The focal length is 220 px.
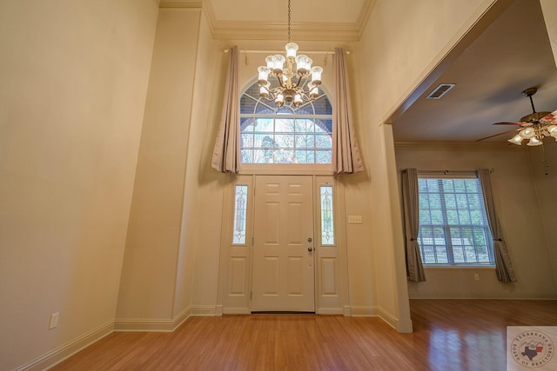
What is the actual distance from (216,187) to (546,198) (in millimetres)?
6683

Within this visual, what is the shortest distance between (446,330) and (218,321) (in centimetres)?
287

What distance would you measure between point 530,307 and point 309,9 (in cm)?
632

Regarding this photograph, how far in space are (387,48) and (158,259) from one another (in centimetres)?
405

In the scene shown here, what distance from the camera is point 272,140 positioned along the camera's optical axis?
3.87 metres

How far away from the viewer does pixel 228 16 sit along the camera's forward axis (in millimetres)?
3857

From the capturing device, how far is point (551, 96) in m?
3.37

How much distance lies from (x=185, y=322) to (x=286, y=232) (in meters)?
1.80

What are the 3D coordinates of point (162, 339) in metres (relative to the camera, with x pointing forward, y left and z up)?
(2.40, 1.26, -1.67)

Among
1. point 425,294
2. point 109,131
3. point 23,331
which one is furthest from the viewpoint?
point 425,294

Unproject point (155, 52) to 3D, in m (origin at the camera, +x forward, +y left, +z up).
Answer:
(3.26, 1.81, 1.96)

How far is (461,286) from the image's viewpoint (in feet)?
14.5

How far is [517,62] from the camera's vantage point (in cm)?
271

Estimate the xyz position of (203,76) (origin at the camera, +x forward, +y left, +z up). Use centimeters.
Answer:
(350, 119, 173)

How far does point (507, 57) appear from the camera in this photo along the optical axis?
2.65 metres

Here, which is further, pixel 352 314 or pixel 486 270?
pixel 486 270

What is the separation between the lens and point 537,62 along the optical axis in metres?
2.72

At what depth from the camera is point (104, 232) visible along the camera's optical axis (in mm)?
2398

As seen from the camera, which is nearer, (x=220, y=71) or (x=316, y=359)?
(x=316, y=359)

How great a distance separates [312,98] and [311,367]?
8.93ft

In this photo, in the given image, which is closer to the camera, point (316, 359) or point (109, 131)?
point (316, 359)

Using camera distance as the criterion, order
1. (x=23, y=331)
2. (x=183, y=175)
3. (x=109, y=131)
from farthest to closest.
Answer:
1. (x=183, y=175)
2. (x=109, y=131)
3. (x=23, y=331)

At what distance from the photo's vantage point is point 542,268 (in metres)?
4.43
